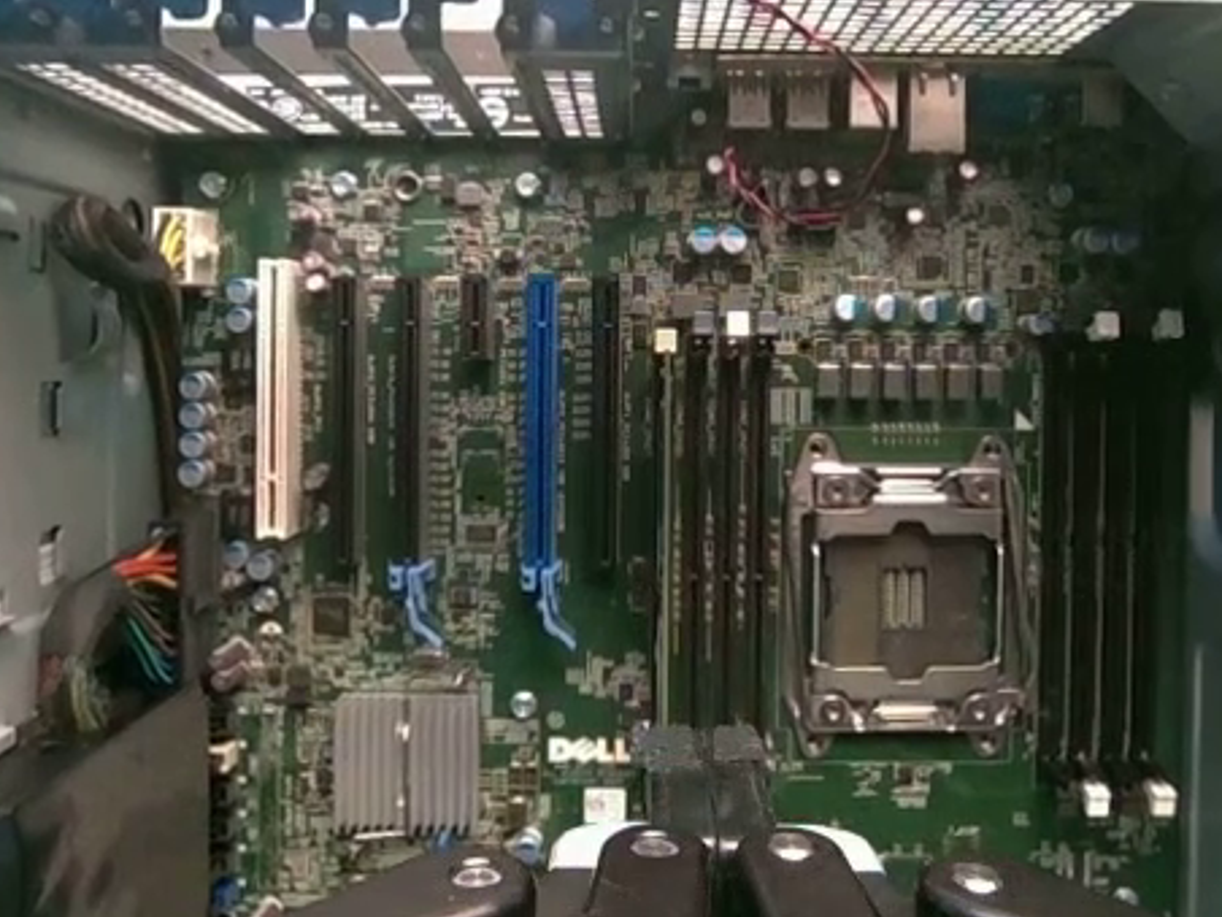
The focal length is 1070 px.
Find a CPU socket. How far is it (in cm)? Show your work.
Pixel: (907, 620)
Edge pixels: (904, 731), (912, 466)
Apparent size = sqrt((912 - 904)^2 + (731 - 466)^2) = 265 px
Actual size: about 8.4 cm
Depth = focal length * actual size / apparent size = 1070 * 8.4 / 265 = 33.9 cm
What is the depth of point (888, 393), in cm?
33.7
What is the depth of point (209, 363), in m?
0.34
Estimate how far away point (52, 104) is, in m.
0.28
